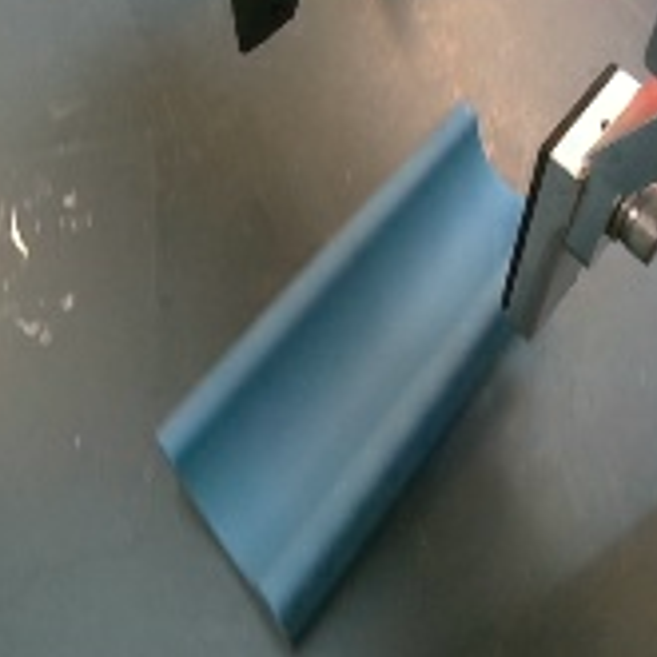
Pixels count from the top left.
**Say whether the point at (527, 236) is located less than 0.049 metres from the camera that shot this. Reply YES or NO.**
NO

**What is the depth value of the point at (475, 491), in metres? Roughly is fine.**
0.14 metres

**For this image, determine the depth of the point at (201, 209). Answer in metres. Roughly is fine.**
0.18 metres

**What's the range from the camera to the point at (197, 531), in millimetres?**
144 millimetres

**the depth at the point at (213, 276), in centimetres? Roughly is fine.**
17 centimetres

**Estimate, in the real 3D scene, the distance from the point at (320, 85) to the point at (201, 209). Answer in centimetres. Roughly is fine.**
5 centimetres

